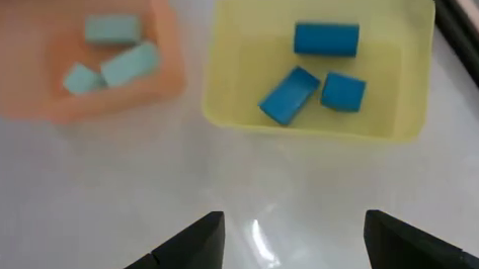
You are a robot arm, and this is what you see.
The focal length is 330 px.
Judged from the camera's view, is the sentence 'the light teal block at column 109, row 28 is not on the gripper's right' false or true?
true
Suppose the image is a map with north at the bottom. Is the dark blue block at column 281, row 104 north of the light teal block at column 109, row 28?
yes
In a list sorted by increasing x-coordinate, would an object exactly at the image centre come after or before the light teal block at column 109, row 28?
after
